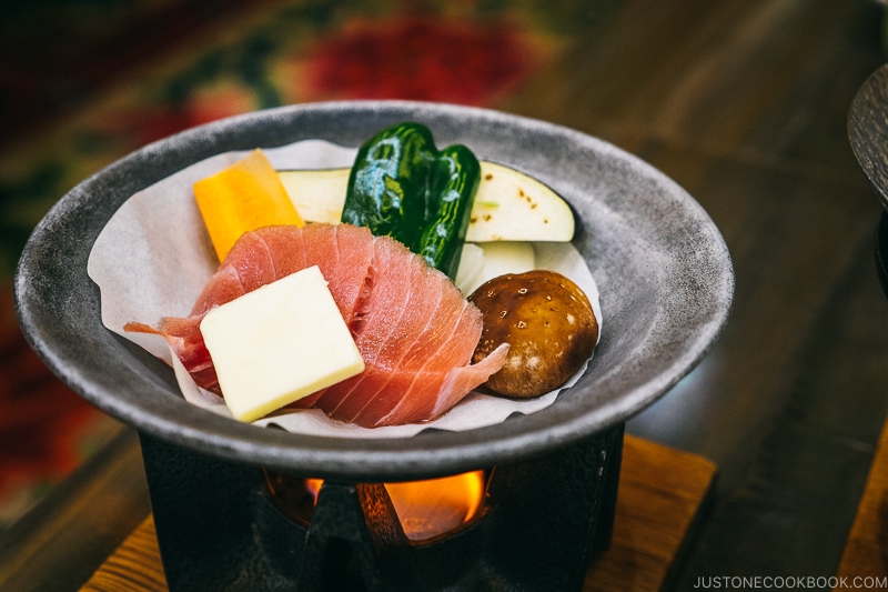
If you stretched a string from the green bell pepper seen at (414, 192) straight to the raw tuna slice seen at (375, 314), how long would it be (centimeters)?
About 5.8 centimeters
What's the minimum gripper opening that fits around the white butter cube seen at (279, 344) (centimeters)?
About 3.4 centimeters
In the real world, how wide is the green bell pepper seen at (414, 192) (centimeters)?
About 3.8 centimeters
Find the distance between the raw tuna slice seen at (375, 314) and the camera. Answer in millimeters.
About 302 millimeters
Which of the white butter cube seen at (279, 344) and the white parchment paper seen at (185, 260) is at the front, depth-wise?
The white butter cube
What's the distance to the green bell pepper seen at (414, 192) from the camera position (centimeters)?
About 34.7 centimeters
